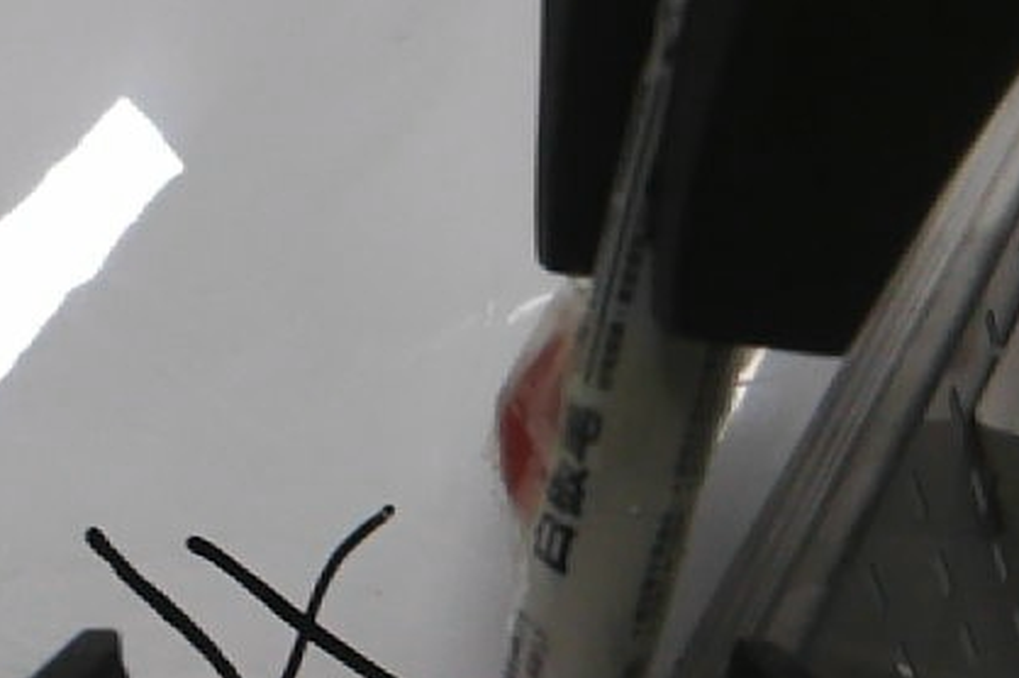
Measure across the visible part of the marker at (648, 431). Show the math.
True span: about 1.6 cm
Edge pixels: (561, 410), (710, 447)
Span in the image = sqrt((710 - 561)^2 + (447 - 410)^2) = 154 px
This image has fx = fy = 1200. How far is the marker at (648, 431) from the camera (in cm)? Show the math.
Distance from the camera = focal length * true span / span in the image = 1200 * 1.6 / 154 = 12.5 cm
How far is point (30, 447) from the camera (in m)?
0.229
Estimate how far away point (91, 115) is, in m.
0.263
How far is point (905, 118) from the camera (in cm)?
10.3
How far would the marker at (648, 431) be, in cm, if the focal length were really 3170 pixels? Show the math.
Distance from the camera = focal length * true span / span in the image = 3170 * 1.6 / 154 = 32.9 cm
